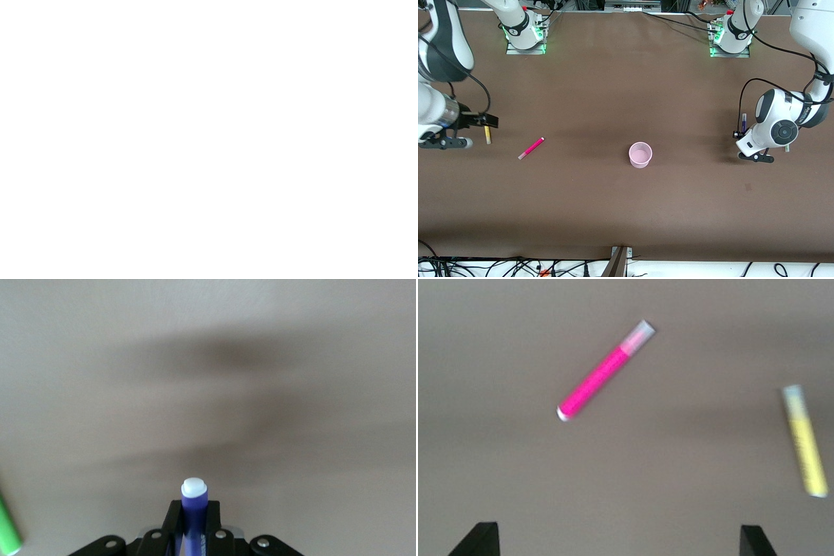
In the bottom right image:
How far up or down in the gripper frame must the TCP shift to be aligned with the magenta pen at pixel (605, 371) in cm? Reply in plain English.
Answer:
The up/down offset of the magenta pen at pixel (605, 371) from the tool axis, in the gripper frame, is 4.4 cm up.
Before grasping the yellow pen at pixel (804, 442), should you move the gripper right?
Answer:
Yes
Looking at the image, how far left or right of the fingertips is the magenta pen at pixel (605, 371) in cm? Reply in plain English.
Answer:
Laterally, the magenta pen at pixel (605, 371) lies away from the gripper tips by 3.3 cm to the left.
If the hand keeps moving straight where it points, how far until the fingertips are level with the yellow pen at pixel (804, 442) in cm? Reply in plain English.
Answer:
To be level with the yellow pen at pixel (804, 442), the gripper must still advance 27.1 cm.
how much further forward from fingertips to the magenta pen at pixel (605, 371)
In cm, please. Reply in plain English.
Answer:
Along the tool axis, the magenta pen at pixel (605, 371) sits beyond the tool tip by 26.0 cm.
